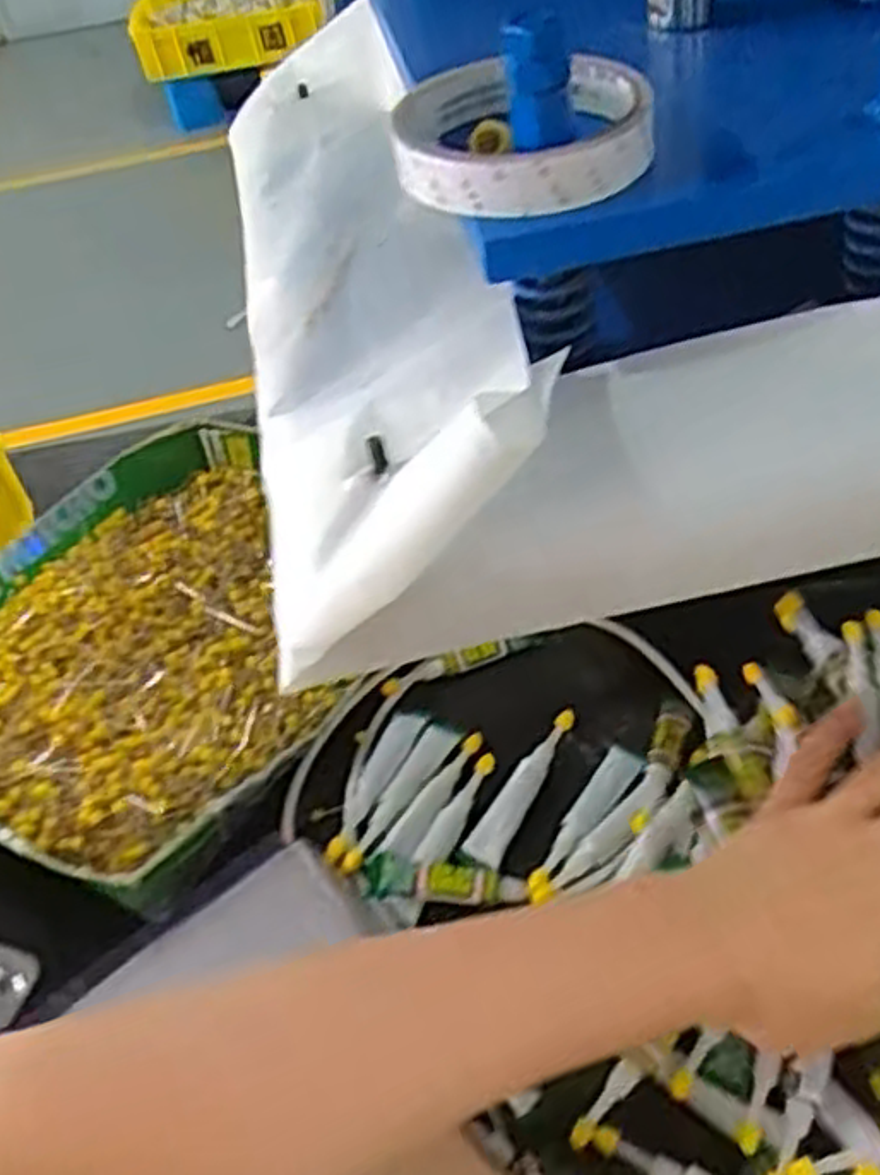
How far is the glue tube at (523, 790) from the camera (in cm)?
46.0
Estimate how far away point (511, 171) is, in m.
0.346
